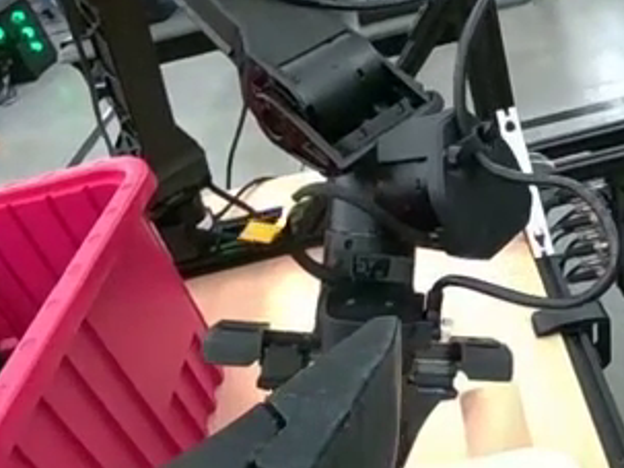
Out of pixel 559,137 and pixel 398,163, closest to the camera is pixel 398,163.
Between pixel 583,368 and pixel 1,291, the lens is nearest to pixel 583,368.
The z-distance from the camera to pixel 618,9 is 306.9 centimeters.
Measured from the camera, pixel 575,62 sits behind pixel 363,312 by 238.5 centimeters.
